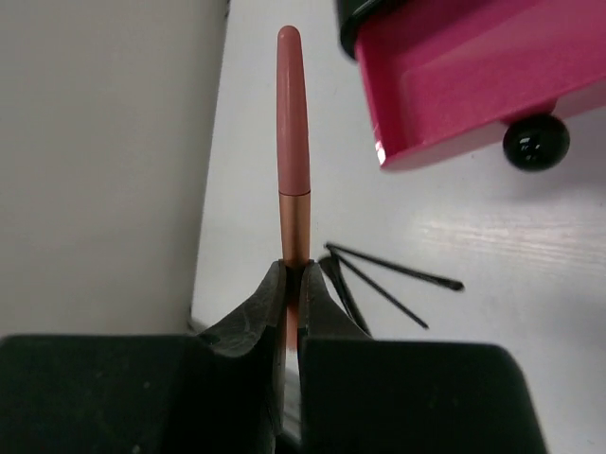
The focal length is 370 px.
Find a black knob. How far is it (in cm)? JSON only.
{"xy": [537, 141], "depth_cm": 18.5}
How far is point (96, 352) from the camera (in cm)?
3.3
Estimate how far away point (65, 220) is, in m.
0.610
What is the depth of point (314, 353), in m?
0.033
